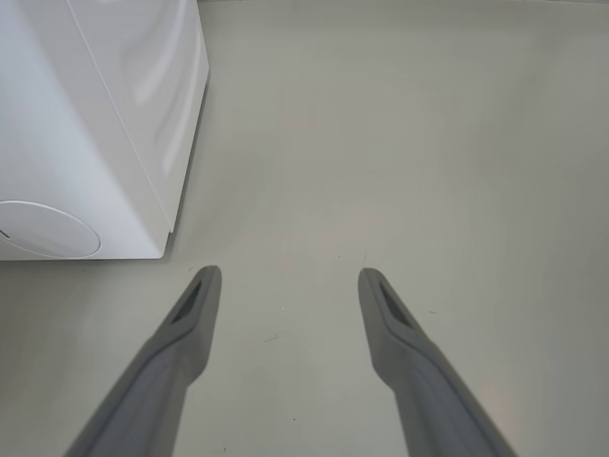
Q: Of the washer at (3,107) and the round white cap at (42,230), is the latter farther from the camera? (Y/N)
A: Y
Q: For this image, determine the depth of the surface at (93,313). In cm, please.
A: 36.5cm
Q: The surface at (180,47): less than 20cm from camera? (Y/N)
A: N
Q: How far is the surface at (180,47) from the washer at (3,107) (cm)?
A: 26.7cm
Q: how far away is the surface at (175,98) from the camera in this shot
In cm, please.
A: 41.0cm
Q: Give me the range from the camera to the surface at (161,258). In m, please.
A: 0.403m
